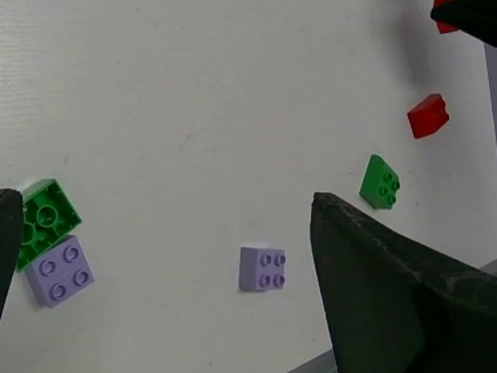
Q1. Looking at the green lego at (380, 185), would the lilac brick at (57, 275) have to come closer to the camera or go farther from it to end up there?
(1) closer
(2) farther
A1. 2

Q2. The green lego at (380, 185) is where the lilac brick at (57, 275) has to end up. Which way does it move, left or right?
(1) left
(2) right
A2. 2

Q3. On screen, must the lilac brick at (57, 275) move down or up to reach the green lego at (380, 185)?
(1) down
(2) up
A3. 2

